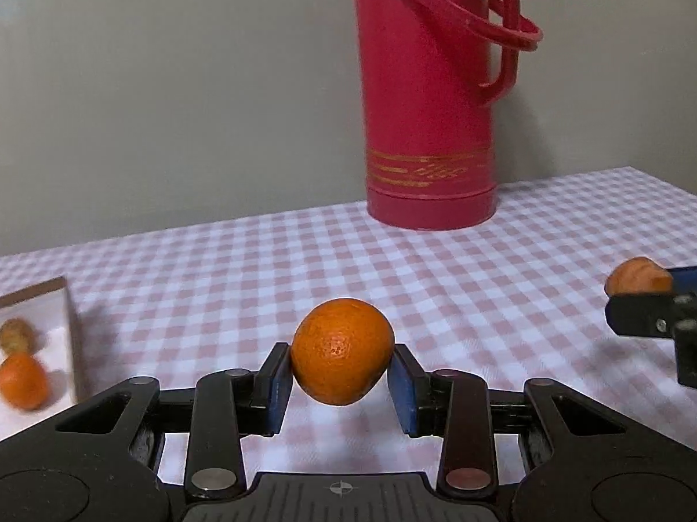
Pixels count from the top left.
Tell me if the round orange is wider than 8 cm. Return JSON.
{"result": false}
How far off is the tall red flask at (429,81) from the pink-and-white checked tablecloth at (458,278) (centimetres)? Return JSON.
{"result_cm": 18.7}
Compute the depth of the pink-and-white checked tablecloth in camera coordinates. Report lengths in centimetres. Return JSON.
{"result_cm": 35.1}
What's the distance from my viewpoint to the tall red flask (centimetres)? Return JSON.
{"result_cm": 38.4}
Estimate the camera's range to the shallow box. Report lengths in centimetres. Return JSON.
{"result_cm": 23.4}
